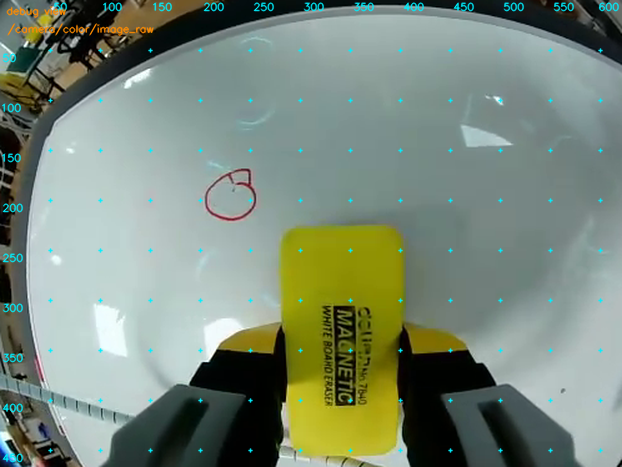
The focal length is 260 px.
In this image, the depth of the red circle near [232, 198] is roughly fourteen centimetres.
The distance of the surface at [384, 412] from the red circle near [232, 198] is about thirteen centimetres.
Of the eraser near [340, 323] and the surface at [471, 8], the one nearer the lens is the eraser near [340, 323].
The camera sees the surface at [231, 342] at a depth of nine centimetres.
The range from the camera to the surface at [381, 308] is nine centimetres.
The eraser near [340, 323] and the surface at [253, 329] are four centimetres apart.
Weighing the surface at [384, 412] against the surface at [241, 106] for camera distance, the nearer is the surface at [384, 412].
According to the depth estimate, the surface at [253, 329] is ten centimetres from the camera.
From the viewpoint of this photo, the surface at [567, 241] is ten centimetres away.
